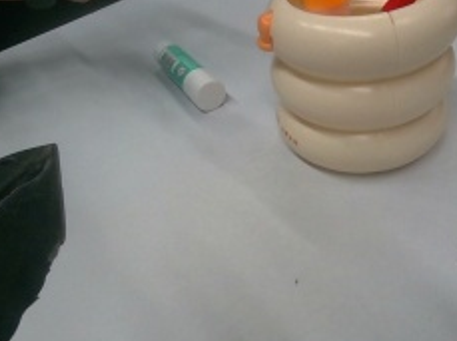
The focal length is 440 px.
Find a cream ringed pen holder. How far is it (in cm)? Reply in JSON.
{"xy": [364, 64], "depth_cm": 20.3}
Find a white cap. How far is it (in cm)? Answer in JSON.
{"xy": [204, 92], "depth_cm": 32.7}
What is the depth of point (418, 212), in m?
0.230
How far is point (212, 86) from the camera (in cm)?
32.8
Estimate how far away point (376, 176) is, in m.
0.254
